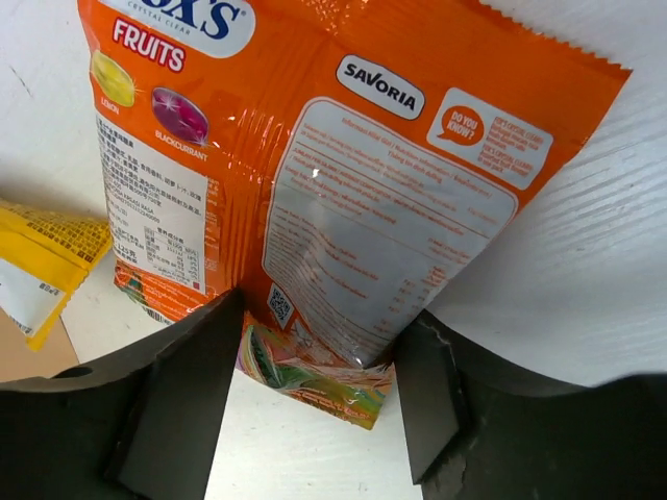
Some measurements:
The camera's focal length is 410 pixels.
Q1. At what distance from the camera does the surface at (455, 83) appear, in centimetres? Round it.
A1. Approximately 9 cm.

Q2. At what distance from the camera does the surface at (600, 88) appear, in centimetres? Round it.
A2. Approximately 9 cm.

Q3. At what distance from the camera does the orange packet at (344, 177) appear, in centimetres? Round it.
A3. Approximately 10 cm.

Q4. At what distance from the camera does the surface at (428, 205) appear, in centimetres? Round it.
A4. Approximately 10 cm.

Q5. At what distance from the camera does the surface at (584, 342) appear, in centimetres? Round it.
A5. Approximately 13 cm.

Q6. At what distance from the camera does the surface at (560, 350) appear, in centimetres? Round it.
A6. Approximately 14 cm.

